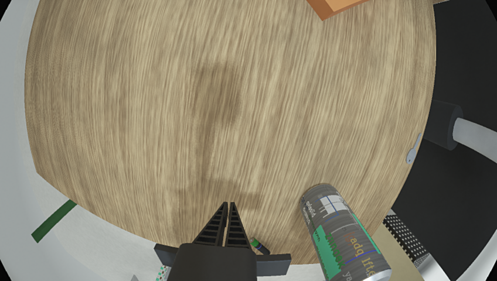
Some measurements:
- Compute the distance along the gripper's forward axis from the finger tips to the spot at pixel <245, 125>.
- Still 4.4 cm.
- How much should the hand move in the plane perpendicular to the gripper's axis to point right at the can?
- 9.4 cm to the right and 0.7 cm down, roughly.
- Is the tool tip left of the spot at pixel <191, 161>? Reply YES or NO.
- NO
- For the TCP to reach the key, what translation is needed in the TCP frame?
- I'd say 27.0 cm to the right, 3.3 cm up and 4.3 cm forward.
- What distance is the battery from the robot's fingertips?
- About 11.7 cm.
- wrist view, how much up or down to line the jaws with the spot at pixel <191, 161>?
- Go 2.5 cm up.
